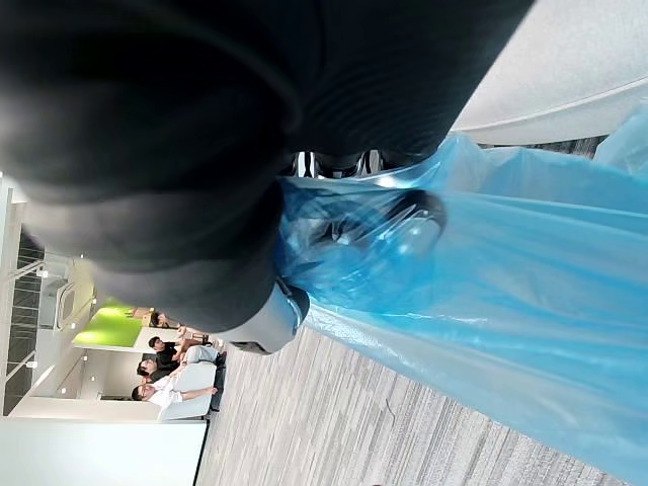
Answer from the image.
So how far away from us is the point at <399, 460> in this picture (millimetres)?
The point at <399, 460> sits about 926 millimetres away.

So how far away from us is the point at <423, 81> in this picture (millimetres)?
The point at <423, 81> sits about 56 millimetres away.

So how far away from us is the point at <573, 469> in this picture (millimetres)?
The point at <573, 469> sits about 537 millimetres away.

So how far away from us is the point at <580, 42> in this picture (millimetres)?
The point at <580, 42> sits about 318 millimetres away.

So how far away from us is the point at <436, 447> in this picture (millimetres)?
The point at <436, 447> sits about 817 millimetres away.

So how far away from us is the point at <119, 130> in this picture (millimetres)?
The point at <119, 130> sits about 40 millimetres away.

